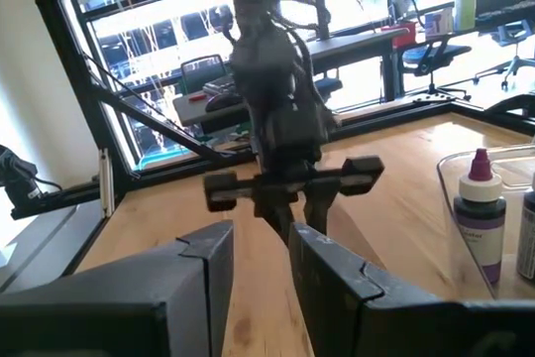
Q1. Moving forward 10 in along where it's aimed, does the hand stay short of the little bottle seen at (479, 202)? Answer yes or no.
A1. No.

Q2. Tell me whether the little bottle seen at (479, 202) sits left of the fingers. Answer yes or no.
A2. No.

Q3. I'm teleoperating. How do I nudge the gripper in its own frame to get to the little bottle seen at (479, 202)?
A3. Right 7.3 in, down 2.0 in, forward 5.4 in.

